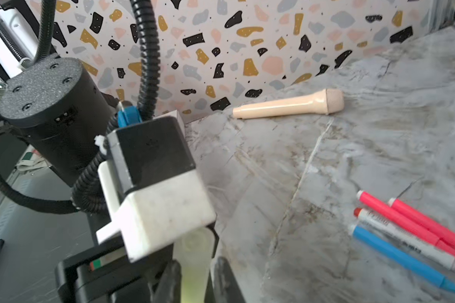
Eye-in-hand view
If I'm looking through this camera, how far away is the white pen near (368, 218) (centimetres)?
35.0 centimetres

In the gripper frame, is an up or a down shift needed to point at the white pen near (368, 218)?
down

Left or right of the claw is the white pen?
right

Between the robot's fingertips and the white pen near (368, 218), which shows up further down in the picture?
the robot's fingertips

